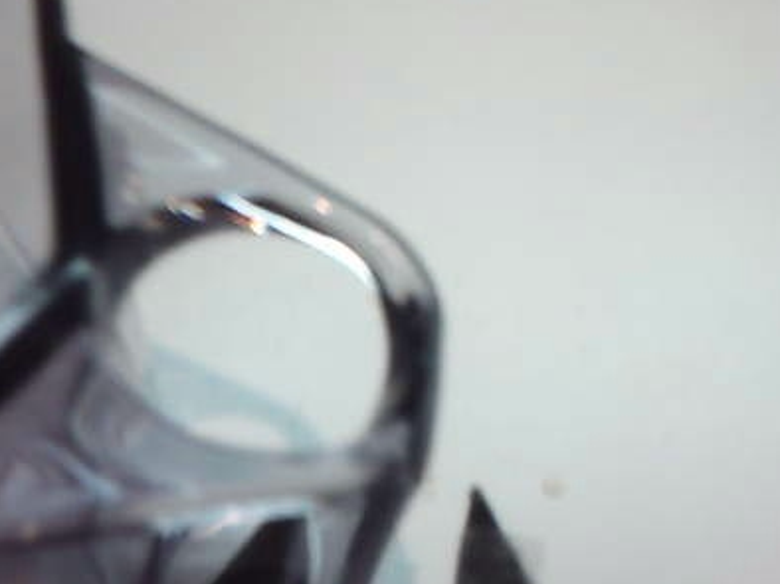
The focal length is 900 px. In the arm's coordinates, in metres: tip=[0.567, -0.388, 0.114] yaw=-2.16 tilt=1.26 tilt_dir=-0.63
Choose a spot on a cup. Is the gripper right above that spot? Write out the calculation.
Cup: pixel (123, 460)
Spot straight below the gripper: below the picture
Gap right in the picture ≈ -0.046 m
Gap up in the picture ≈ 0.036 m
Picture right, in the arm's axes = (cos(yaw), sin(yaw)) = (cos(-2.16), sin(-2.16)) = (-0.556, -0.831)
Picture up, in the arm's axes = (-sin(yaw), cos(yaw)) = (0.831, -0.556)
Move = gap right * picture right + gap up * picture up = -0.046 * (-0.556, -0.831) + 0.036 * (0.831, -0.556) = (0.055, 0.018) m
Goal = tip + move = (0.567, -0.388) + (0.055, 0.018) = (0.622, -0.370) m
Length of the move = sqrt(0.055^2 + 0.018^2) = 0.058 m
Lined up (within 0.02 m)? 0.058 >= 0.02, so no
